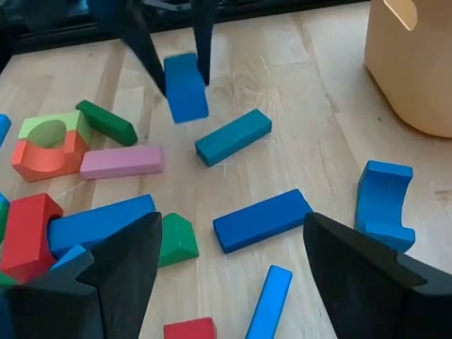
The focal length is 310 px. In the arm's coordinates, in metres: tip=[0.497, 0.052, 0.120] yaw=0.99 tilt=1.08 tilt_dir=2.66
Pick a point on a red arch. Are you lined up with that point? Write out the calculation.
Red arch: at (42, 161)
Spot straight below the gripper: (253, 305)
Error right in the image ≈ -0.188 m
Error up in the image ≈ 0.140 m
Image right, in the arm's axes = (cos(yaw), sin(yaw)) = (cos(0.99), sin(0.99)) = (0.549, 0.836)
Image up, in the arm's axes = (-sin(yaw), cos(yaw)) = (-0.836, 0.549)
Move = error right * image right + error up * image up = -0.188 * (0.549, 0.836) + 0.140 * (-0.836, 0.549) = (-0.220, -0.080) m
Target = tip + move = (0.497, 0.052) + (-0.220, -0.080) = (0.277, -0.028) m
Distance to move = sqrt((-0.220)^2 + (-0.080)^2) = 0.234 m
Lined up (within 0.02 m)? 0.234 >= 0.02, so no
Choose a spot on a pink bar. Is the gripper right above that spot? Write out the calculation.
Pink bar: at (121, 161)
Spot straight below the gripper: (253, 305)
Error right in the image ≈ -0.107 m
Error up in the image ≈ 0.131 m
Image right, in the arm's axes = (cos(yaw), sin(yaw)) = (cos(0.99), sin(0.99)) = (0.549, 0.836)
Image up, in the arm's axes = (-sin(yaw), cos(yaw)) = (-0.836, 0.549)
Move = error right * image right + error up * image up = -0.107 * (0.549, 0.836) + 0.131 * (-0.836, 0.549) = (-0.168, -0.018) m
Target = tip + move = (0.497, 0.052) + (-0.168, -0.018) = (0.329, 0.034) m
Distance to move = sqrt((-0.168)^2 + (-0.018)^2) = 0.169 m
Lined up (within 0.02 m)? 0.169 >= 0.02, so no
